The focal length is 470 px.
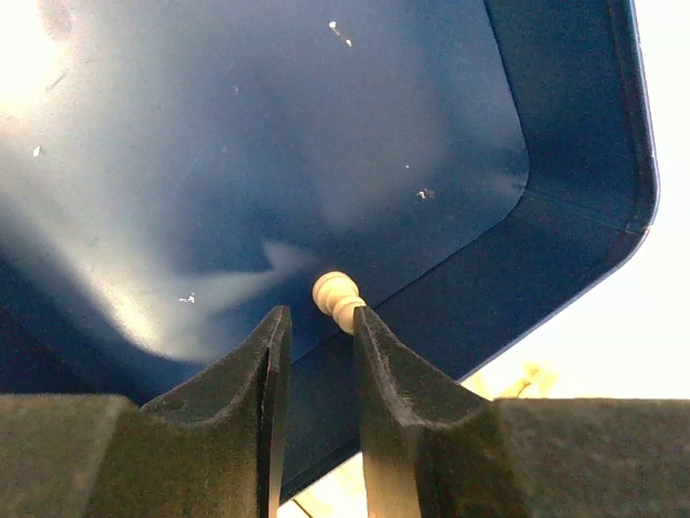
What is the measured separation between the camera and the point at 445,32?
0.522 ft

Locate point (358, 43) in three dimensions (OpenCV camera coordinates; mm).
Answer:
(4, -68, 150)

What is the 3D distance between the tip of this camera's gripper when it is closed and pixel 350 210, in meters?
0.04

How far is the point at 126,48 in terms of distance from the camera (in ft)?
0.42

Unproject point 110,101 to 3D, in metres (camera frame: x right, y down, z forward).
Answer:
(-0.067, -0.045, 0.132)

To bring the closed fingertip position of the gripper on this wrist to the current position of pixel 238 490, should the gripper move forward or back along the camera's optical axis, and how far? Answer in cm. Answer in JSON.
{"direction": "back", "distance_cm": 8.5}

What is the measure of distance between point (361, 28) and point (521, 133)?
0.07 metres

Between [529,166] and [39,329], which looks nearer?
[39,329]

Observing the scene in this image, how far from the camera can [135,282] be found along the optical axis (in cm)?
15.1

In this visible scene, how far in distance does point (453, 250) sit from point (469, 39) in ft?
0.25

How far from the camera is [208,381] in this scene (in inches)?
3.31

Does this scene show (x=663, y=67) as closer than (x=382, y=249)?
No

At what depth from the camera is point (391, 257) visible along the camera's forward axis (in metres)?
0.18

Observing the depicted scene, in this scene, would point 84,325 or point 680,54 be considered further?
point 680,54

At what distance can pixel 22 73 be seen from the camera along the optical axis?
12.2cm

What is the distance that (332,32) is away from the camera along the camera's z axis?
5.76 inches

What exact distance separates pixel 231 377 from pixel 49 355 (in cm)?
9.6

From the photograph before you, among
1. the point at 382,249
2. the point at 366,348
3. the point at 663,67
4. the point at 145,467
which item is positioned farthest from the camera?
the point at 663,67

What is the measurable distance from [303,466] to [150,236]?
86mm

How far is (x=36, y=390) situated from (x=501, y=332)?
138 mm

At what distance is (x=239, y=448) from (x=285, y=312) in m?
0.07

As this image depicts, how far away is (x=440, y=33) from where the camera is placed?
158mm

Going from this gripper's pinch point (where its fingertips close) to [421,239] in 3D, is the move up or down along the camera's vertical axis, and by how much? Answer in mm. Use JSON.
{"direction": "up", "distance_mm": 25}

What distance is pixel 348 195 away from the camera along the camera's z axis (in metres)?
0.17

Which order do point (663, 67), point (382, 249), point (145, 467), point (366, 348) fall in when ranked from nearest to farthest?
point (145, 467), point (366, 348), point (382, 249), point (663, 67)

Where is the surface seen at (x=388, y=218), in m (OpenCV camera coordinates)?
(0.016, -0.015, 0.175)

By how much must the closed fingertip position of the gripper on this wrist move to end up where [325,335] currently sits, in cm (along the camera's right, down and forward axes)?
(0.0, 1.2, 3.2)
